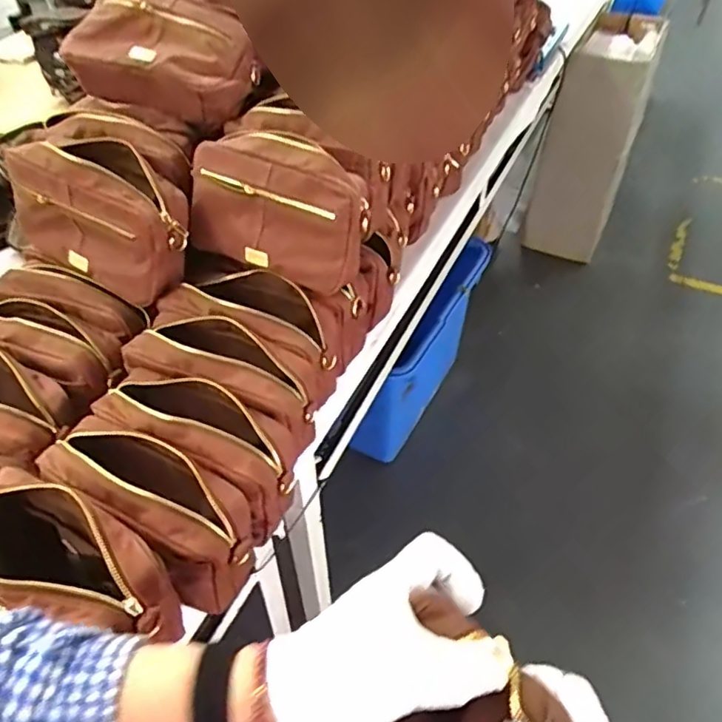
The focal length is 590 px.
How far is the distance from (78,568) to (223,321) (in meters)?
0.247

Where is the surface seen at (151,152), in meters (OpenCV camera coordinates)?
(-0.221, -0.219, 0.620)

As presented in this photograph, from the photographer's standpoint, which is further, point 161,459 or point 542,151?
point 542,151

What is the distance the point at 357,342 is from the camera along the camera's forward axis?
2.300ft

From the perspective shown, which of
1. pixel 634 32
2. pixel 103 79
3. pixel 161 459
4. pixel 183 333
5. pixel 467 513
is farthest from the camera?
pixel 634 32

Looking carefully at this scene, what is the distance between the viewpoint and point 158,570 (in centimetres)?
43.5

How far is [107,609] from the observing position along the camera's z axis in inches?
16.31

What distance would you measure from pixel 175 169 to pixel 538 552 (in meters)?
1.406

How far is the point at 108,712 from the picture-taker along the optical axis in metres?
0.293

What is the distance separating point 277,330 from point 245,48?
336 millimetres

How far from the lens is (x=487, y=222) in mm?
2140

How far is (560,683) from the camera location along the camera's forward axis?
0.316 metres

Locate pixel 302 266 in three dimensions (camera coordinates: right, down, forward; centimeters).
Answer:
(-6.0, -9.6, 59.9)

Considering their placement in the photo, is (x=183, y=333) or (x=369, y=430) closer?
(x=183, y=333)

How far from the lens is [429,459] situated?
5.487 ft

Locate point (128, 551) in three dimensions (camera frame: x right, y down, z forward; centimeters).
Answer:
(-17.3, 14.1, 43.7)

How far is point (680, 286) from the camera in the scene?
2.023m

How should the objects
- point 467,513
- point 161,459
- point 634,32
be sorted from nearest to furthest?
1. point 161,459
2. point 467,513
3. point 634,32

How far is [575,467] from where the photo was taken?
5.488ft

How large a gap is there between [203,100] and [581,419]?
1447mm

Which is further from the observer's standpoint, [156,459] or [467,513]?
[467,513]

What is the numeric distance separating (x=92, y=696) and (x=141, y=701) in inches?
0.96

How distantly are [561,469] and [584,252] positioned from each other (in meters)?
0.844
